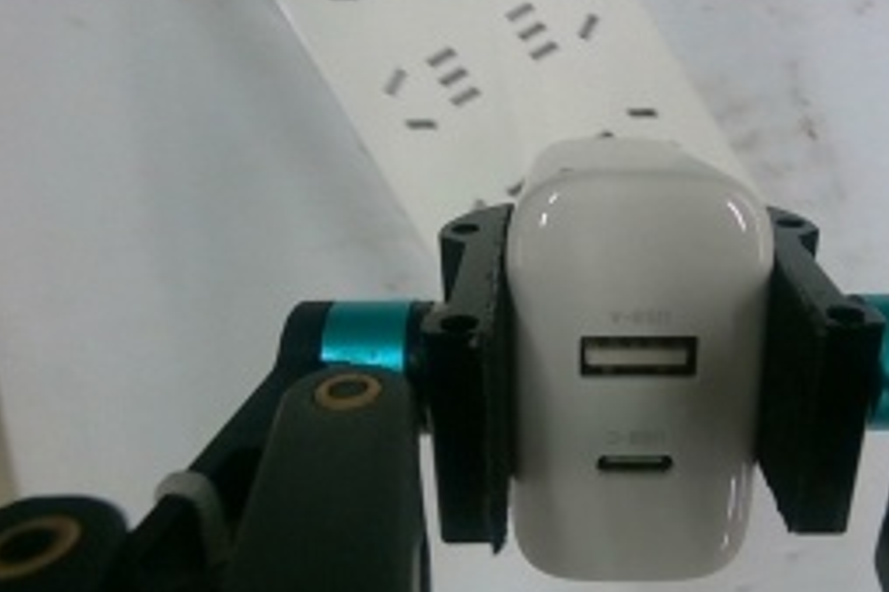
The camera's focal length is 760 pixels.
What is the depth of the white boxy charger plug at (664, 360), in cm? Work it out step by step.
True span ≈ 3.0 cm
Edges: (516, 360), (761, 360)
Span in pixels = 761 - 516 = 245 px
Distance from the camera = focal length × true span / span in pixels = 760 × 3.0 / 245 = 9.3 cm
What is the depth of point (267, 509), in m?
0.06
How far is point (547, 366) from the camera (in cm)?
9.2
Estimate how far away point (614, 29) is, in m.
0.21
